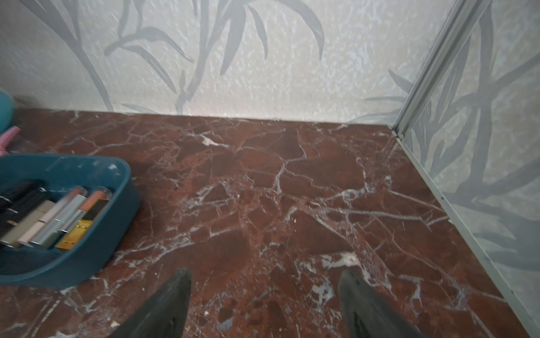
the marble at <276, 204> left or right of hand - Right
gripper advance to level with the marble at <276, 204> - 198 mm
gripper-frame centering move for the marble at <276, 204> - 19 mm to the right, then 103 mm down
